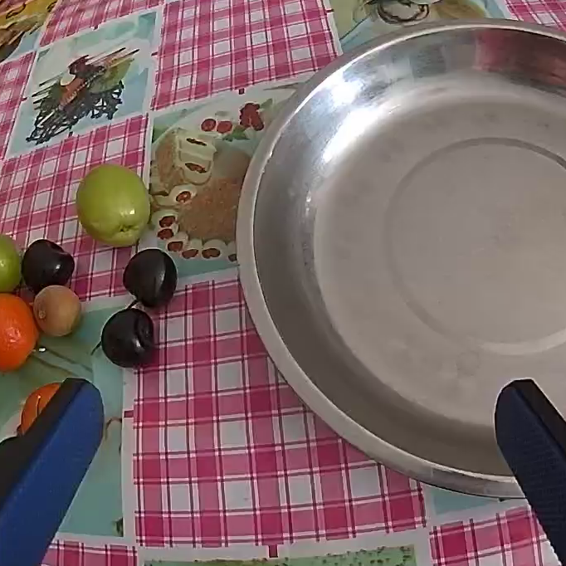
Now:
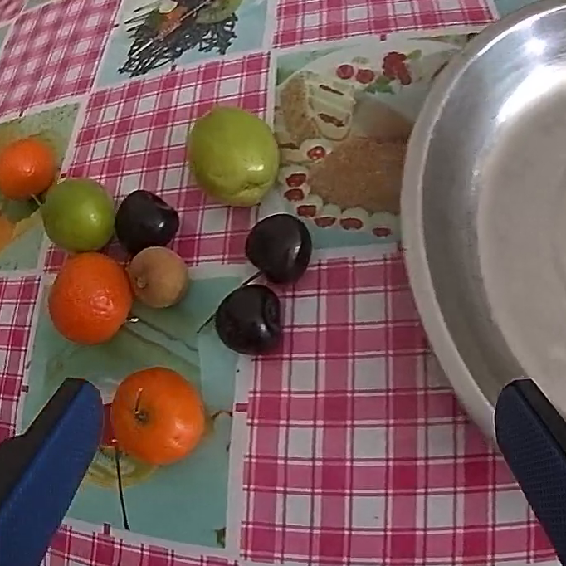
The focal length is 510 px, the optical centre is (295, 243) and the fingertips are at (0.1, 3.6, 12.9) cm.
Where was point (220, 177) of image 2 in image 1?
[97, 222]
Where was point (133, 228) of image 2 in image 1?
[36, 272]
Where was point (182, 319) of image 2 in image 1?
[79, 345]
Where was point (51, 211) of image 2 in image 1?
out of view
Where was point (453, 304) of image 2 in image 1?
[289, 314]
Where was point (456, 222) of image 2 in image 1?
[291, 244]
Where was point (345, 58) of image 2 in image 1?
[209, 113]
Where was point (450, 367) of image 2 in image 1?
[284, 366]
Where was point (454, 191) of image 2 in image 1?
[288, 218]
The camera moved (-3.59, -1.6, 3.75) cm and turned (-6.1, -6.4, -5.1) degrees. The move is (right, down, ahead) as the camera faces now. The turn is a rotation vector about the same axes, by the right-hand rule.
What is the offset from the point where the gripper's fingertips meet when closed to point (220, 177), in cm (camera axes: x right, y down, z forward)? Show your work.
In image 1: (97, 222)
Lens distortion: too large to triangulate
Estimated depth ≈ 20.3 cm
Right of the camera = (x − centre x) × depth / focal length = (220 − 295) × 20.3 / 510 = -3.0 cm
Down from the camera = (y − centre y) × depth / focal length = (177 − 243) × 20.3 / 510 = -2.6 cm
Offset = (right, down, depth) − fingertips = (-3.0, -2.6, 20.3) − (0.1, 3.6, 12.9) = (-3.1, -6.2, 7.4) cm
If I closed now, would that point be between the fingertips? no
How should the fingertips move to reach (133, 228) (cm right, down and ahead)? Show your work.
In image 1: (36, 272)
Lens distortion: noticeable, but triangulation still works here
Corrected for the turn = (36, 272) rotated by (6.1, 6.4, 5.1) degrees = (105, 198)
Disparity in y = 198 − 228 = -30 px
Pixels from centre = 198 − 243 = -45 px
Depth = (focal length × move down − pixels from centre × move ahead) / disparity = (510 × (-1.6) − (-45) × 3.75) / (-30) = (-816 − (-168.75)) / (-30) = -647.25 / (-30) = 21.6 cm
Right of the camera ≈ -7.1 cm
Down from the camera ≈ -0.7 cm
Offset = (right, down, depth) − fingertips = (-7.1, -0.7, 21.6) − (0.1, 3.6, 12.9) = (-7.2, -4.3, 8.7) cm
If I closed now, would that point be between the fingertips? no
